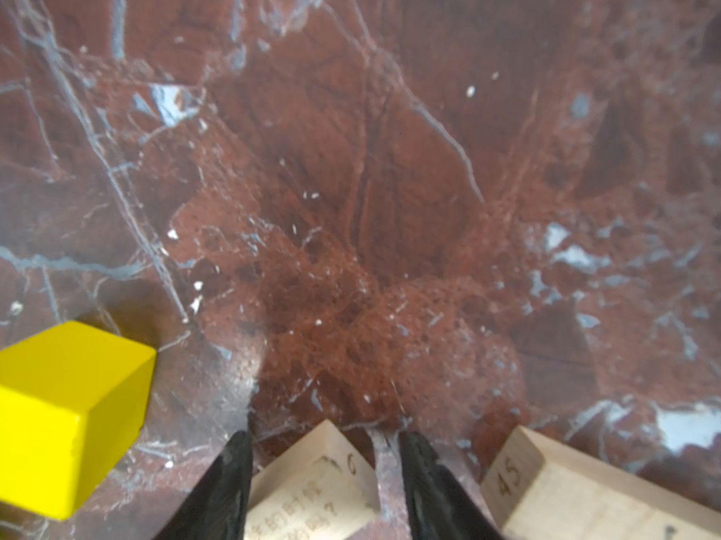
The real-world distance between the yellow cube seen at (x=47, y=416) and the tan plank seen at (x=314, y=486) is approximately seven centimetres.
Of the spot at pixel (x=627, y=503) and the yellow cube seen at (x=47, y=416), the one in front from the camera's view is the yellow cube seen at (x=47, y=416).
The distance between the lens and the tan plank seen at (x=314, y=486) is eight centimetres.
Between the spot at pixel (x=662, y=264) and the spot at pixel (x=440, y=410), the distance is seven centimetres.
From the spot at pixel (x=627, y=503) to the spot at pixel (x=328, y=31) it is fourteen centimetres.
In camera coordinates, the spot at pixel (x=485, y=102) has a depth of eight centimetres.
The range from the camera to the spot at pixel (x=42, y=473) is six centimetres.
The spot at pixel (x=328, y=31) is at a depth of eight centimetres.
